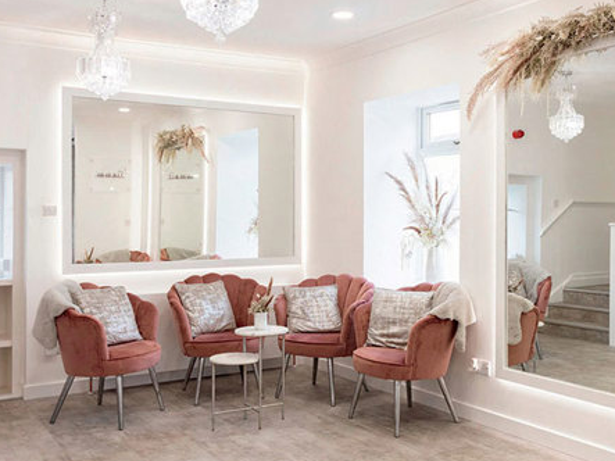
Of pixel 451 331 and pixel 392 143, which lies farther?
pixel 392 143

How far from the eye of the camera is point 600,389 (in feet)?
12.5

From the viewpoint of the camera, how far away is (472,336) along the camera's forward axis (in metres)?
4.76

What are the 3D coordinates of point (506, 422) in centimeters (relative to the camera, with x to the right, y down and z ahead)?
(128, 124, 442)

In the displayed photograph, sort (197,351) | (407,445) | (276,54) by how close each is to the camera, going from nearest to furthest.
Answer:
(407,445) → (197,351) → (276,54)

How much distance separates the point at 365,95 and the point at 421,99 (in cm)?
49

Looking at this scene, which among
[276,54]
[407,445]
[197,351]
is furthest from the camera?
[276,54]

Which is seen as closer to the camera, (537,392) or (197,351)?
(537,392)

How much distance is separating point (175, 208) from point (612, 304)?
3.78 metres

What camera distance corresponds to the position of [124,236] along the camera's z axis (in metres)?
6.00

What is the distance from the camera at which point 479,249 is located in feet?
15.4

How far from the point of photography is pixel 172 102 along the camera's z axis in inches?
244

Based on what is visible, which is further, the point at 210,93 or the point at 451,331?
the point at 210,93

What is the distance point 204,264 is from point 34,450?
2.37m

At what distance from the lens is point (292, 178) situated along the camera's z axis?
6751mm

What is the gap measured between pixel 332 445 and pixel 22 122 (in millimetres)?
3420

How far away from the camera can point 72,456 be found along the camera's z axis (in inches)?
165

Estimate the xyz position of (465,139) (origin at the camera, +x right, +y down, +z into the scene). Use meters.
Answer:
(1.09, -0.63, 4.83)

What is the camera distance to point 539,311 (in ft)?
14.1

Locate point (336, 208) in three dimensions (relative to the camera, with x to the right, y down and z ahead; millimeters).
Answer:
(265, -191, 6349)

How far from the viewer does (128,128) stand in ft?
19.9

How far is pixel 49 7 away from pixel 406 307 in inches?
127

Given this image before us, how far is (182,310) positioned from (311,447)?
1739 millimetres
